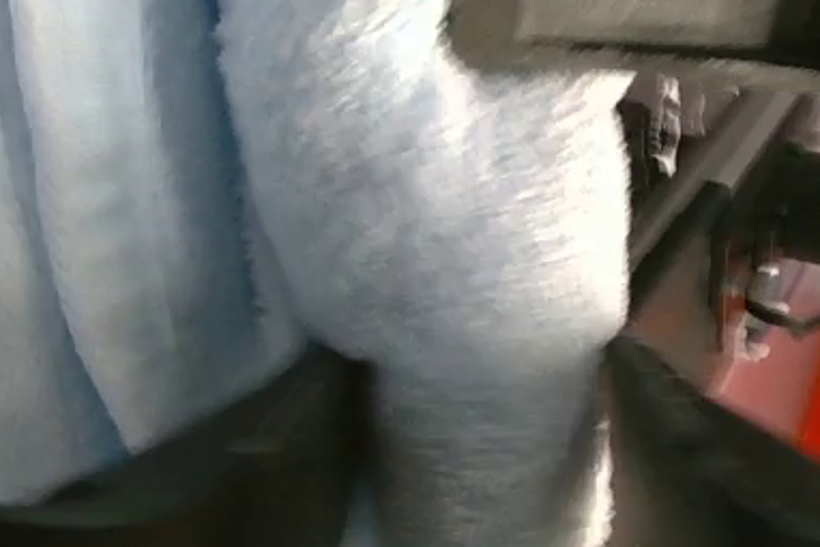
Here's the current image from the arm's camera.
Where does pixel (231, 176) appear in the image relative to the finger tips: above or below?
Above
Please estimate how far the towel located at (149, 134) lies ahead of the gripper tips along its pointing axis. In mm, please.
~9 millimetres
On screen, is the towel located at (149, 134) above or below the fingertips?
Above
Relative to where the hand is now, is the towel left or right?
Left
